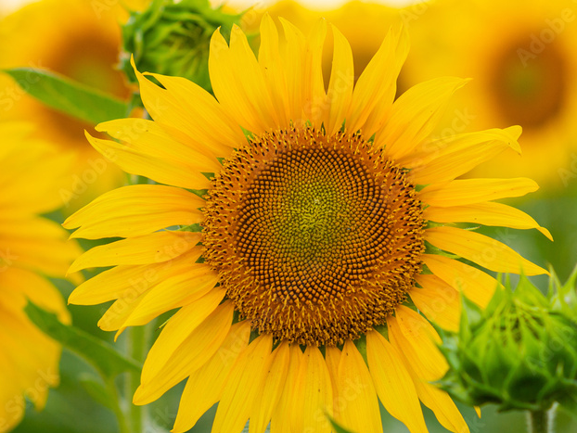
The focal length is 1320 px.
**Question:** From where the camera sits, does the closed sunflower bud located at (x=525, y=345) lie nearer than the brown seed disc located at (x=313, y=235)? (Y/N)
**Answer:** Y.

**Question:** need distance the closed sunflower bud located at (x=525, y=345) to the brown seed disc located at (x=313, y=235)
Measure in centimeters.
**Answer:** Estimated: 12.4cm.

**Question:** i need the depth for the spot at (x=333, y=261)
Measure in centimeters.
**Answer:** The depth is 55.8cm.

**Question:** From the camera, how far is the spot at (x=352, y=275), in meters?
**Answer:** That's 0.560m.

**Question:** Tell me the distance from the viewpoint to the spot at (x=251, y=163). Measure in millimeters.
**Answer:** Estimated at 559mm.

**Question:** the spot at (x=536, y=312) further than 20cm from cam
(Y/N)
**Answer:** Y.

